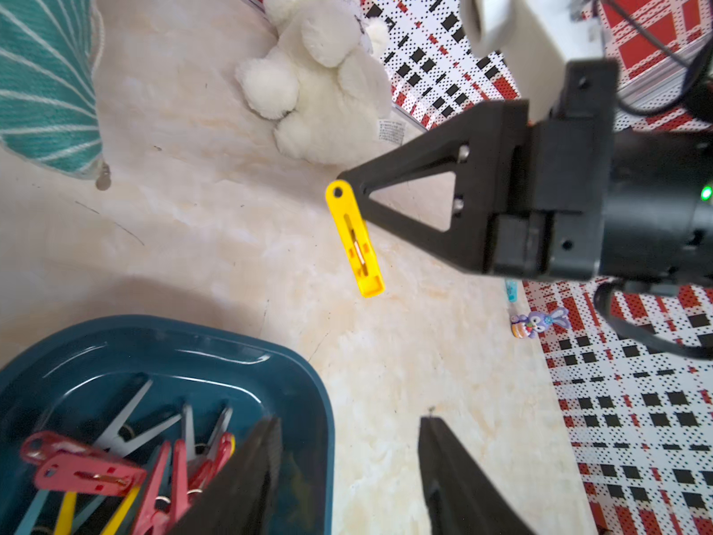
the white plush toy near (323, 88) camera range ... 305 millimeters.
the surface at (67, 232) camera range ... 186 millimeters.
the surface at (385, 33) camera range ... 441 millimeters.
